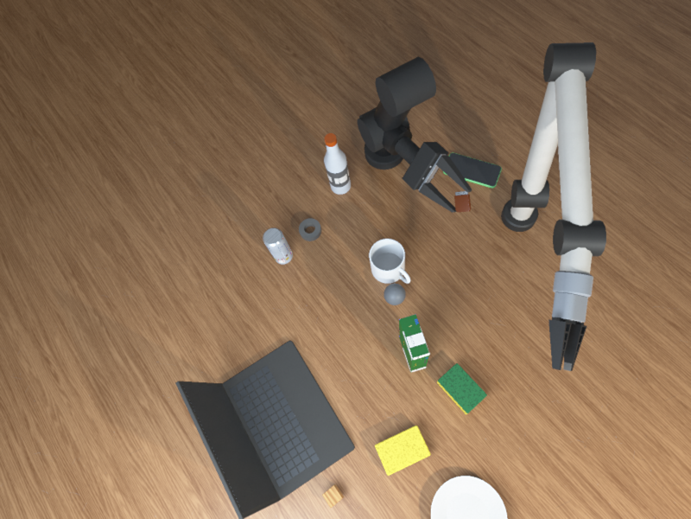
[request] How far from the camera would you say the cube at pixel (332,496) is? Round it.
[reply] The camera is 1.1 m from the cube at pixel (332,496).
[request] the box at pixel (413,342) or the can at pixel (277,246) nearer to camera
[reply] The box is closer to the camera.
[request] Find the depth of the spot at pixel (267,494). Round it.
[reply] Roughly 1.1 m.
